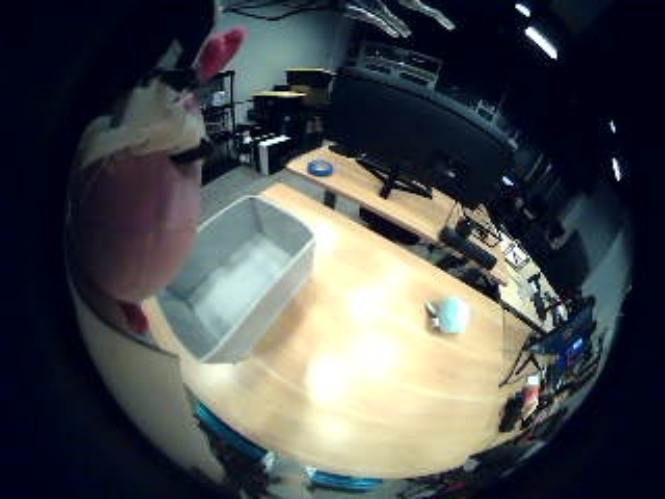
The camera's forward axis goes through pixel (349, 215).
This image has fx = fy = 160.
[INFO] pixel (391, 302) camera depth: 43.4 cm
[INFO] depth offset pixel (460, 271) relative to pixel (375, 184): 44.6 cm
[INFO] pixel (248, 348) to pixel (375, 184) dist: 78.2 cm
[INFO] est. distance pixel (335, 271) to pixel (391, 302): 19.5 cm
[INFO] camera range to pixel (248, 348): 25.5 cm
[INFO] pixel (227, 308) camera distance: 31.2 cm
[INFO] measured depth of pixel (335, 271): 47.2 cm
